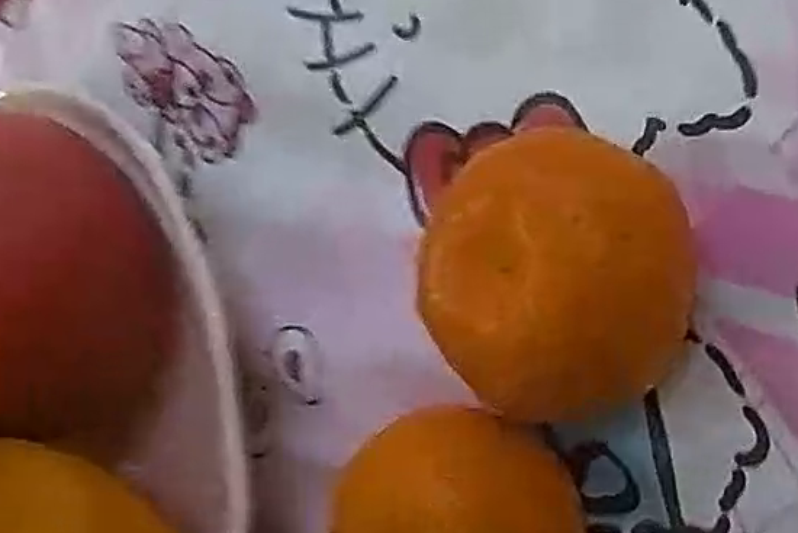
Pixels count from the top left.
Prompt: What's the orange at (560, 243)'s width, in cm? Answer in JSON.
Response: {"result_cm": 4.2}

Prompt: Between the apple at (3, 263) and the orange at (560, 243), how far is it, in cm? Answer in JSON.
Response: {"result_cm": 11.7}

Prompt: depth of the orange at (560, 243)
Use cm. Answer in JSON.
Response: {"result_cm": 12.4}

